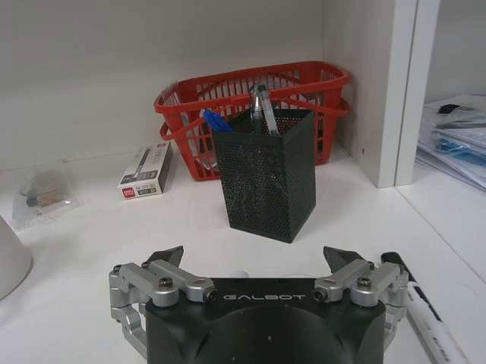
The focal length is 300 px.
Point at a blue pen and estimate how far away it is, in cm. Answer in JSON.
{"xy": [214, 122], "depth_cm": 25.8}
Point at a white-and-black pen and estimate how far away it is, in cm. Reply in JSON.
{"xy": [429, 319], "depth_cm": 18.7}
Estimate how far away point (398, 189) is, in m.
0.33
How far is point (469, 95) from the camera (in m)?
0.51
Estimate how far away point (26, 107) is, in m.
0.52
